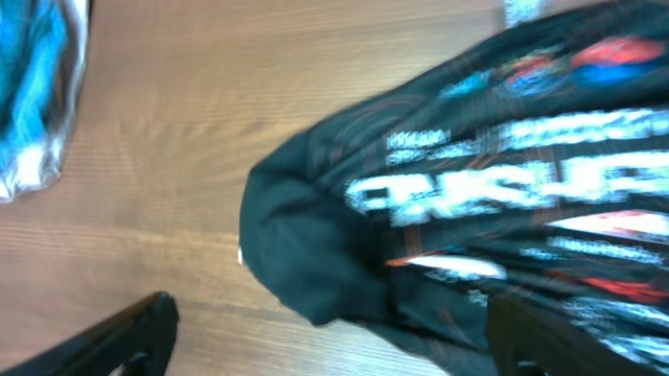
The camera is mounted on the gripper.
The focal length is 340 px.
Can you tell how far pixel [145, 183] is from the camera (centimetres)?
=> 39.0 cm
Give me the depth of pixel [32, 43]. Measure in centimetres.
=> 37.3 cm
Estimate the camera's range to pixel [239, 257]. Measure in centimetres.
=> 35.5 cm
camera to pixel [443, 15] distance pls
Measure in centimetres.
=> 30.9 cm
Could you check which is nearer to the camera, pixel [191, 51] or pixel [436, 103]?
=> Pixel [436, 103]
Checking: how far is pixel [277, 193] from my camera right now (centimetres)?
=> 32.3 cm
